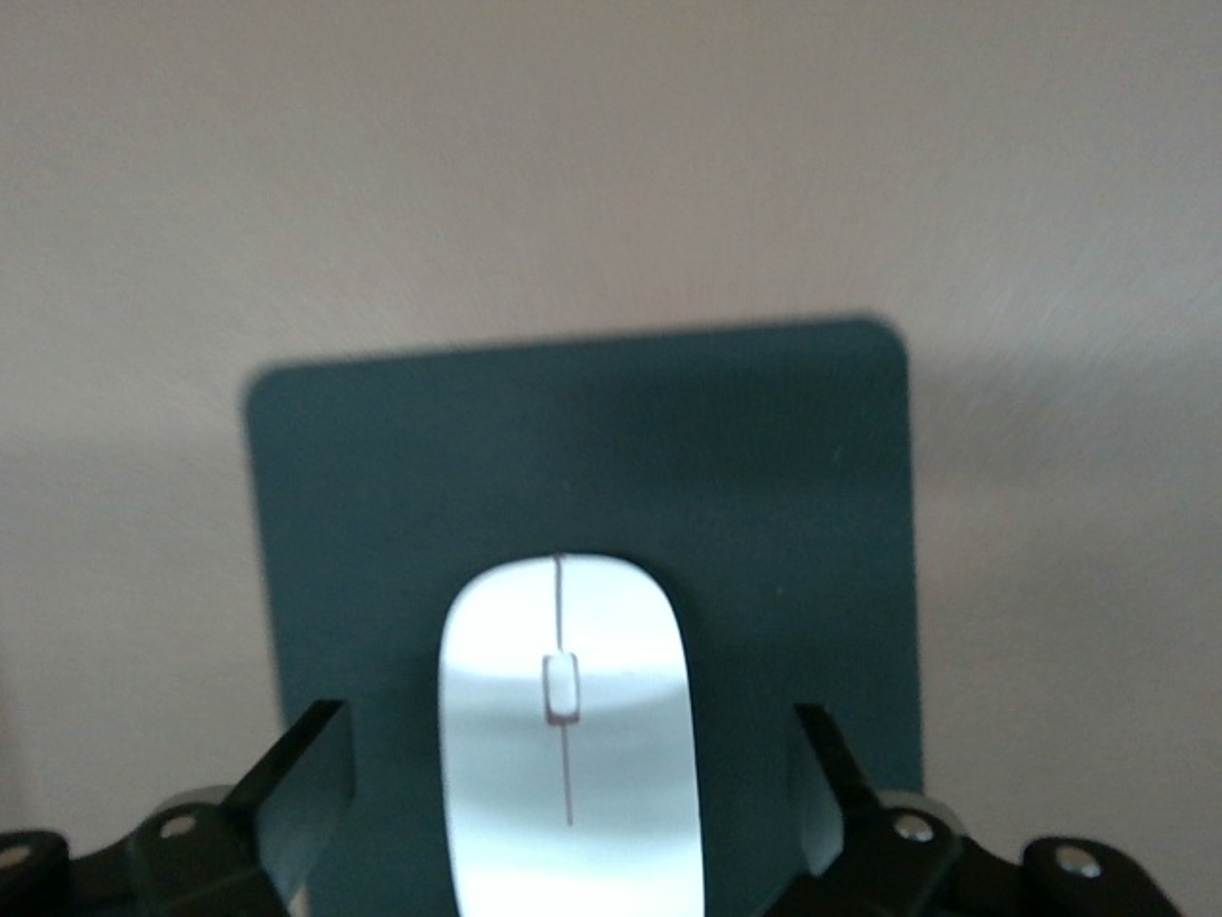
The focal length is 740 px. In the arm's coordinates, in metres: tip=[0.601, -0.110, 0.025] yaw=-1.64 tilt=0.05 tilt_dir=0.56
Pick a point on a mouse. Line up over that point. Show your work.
Mouse: pixel (569, 788)
Going straight down, the gripper lands at: (570, 746)
Offset right in the image ≈ 0.000 m
Offset up in the image ≈ -0.009 m
Image right, in the arm's axes = (cos(yaw), sin(yaw)) = (cos(-1.64), sin(-1.64)) = (-0.069, -0.998)
Image up, in the arm's axes = (-sin(yaw), cos(yaw)) = (0.998, -0.069)
Move = offset right × image right + offset up × image up = 0.000 × (-0.069, -0.998) + (-0.009) × (0.998, -0.069) = (-0.009, 0.001) m
New position = tip + move = (0.601, -0.110) + (-0.009, 0.001) = (0.592, -0.109) m
Length of the move = √((-0.009)² + 0.001²) = 0.009 m
Lined up to begin with (within 0.02 m)? 0.009 < 0.02, so yes
